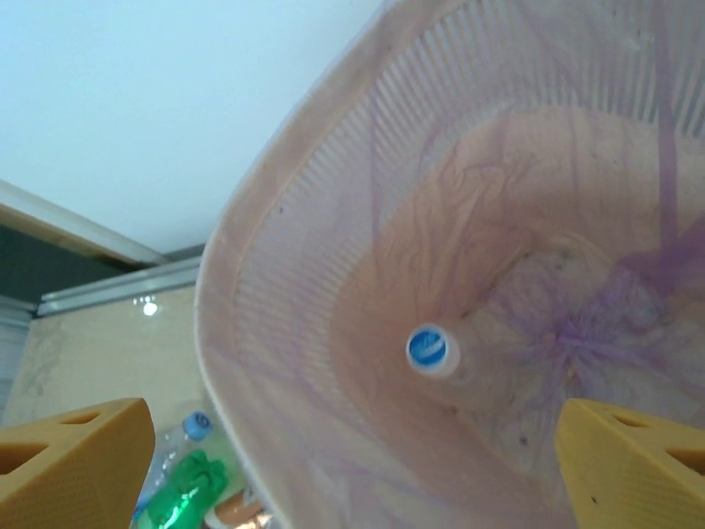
1. Camera distance of the binned bottle at (430, 351)? Answer in a sentence.
Relative to the camera, the binned bottle at (430, 351) sits at a depth of 272 millimetres.
2. Of the surface at (379, 193) and the surface at (161, 429), which lies nearer to the camera? Answer in a sentence.
In the depth comparison of the surface at (379, 193) and the surface at (161, 429), the closer one is the surface at (379, 193).
3. The surface at (355, 105) vs the surface at (444, 117): is the first one farther from the camera? Write 1 for yes and 0 for no.
0
4. What distance is the surface at (22, 380) from the camera at? Answer in a sentence.
From where the picture was taken, the surface at (22, 380) is about 759 millimetres away.
